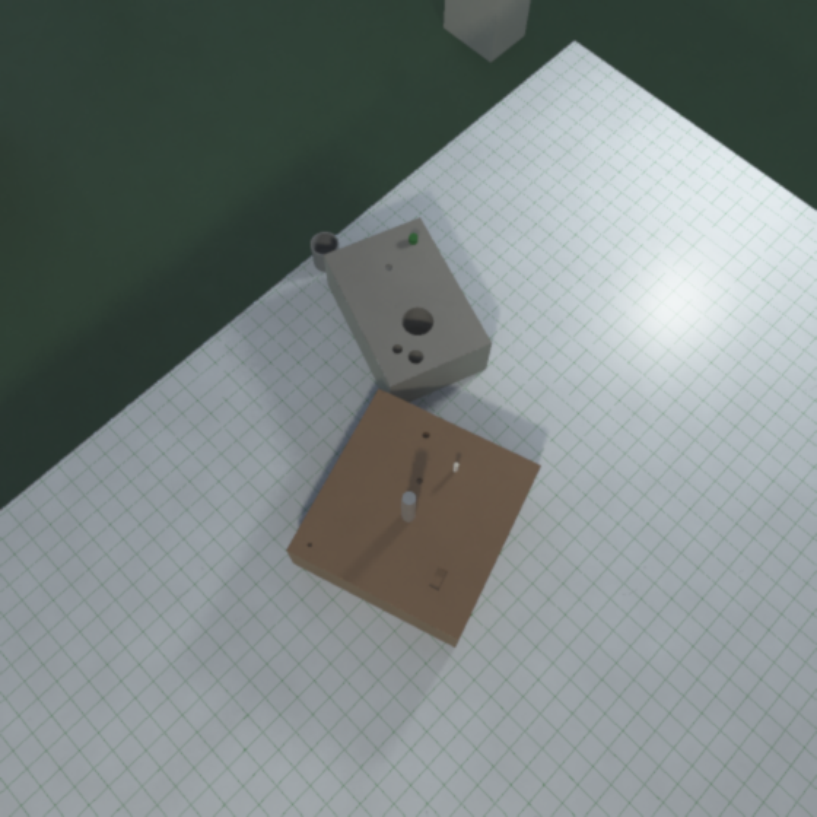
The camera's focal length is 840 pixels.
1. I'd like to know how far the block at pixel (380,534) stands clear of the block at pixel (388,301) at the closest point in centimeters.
0.6cm
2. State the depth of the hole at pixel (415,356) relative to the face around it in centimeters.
2.7cm
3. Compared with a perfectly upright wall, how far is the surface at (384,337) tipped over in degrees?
90°
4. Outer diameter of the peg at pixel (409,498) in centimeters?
1.4cm
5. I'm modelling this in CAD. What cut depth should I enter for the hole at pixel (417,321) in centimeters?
4.9cm
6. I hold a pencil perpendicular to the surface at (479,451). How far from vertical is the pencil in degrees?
0°
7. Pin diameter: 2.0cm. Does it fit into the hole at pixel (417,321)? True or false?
True
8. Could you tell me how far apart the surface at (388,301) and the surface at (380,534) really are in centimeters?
28.2cm
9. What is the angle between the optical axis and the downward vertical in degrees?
23°
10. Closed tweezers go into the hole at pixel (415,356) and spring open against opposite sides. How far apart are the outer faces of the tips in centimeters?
1.8cm
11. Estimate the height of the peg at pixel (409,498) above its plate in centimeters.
6.6cm
